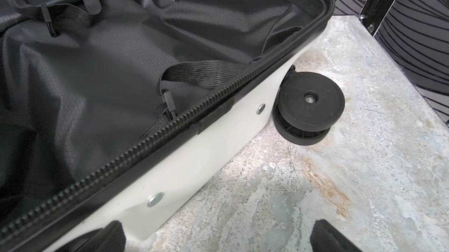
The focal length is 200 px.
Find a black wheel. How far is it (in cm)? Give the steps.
Location: (308, 108)
Edge pixels: (290, 141), (323, 75)
Size in pixels = √((323 - 290)² + (141 - 75)²) = 74 px
Actual size ≈ 7.2 cm
Distance = focal length × actual size / size in pixels = 200 × 7.2 / 74 = 19.5 cm
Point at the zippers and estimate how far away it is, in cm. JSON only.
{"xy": [120, 157], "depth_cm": 8.9}
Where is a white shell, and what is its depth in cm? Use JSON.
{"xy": [179, 163], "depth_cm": 12.6}
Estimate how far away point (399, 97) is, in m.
0.248
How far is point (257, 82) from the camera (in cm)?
13.4
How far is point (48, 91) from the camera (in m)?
0.215
